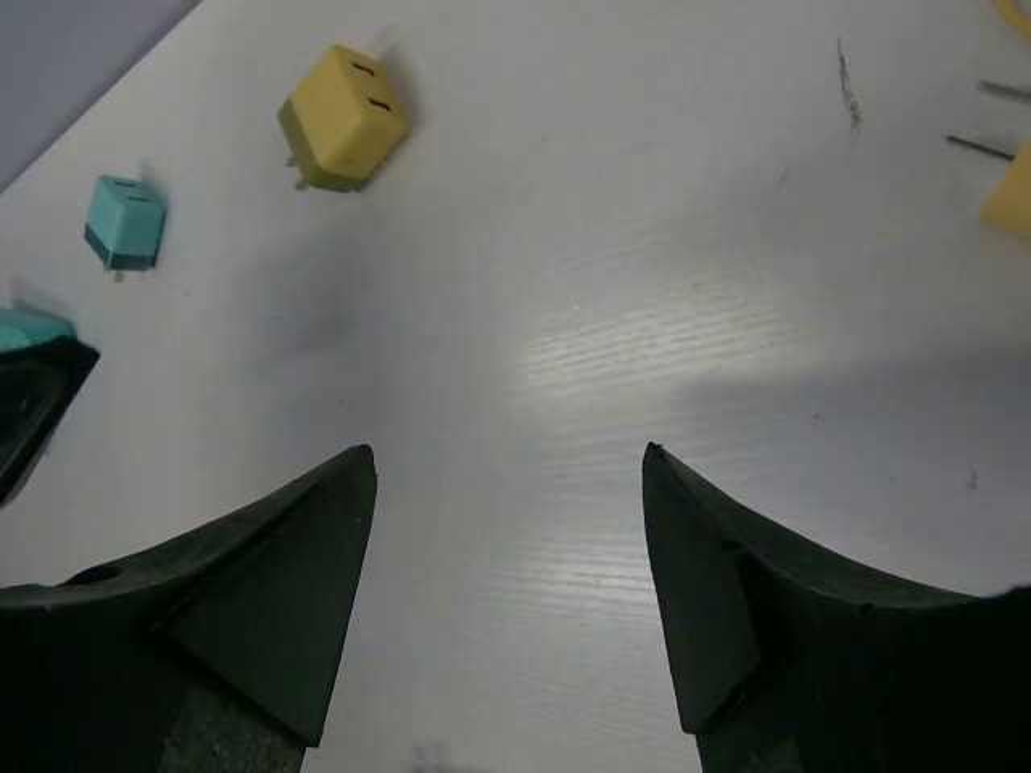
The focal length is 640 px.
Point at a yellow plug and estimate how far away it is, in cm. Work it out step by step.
Pixel: (342, 119)
Edge pixels: (300, 173), (383, 71)
Size in the image = √((383 − 300)² + (173 − 71)²) = 132 px
Real size ≈ 5.6 cm
Depth = focal length × real size / size in the image = 640 × 5.6 / 132 = 27.2 cm
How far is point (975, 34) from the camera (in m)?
0.16
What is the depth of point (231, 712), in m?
0.08
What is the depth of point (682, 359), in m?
0.21
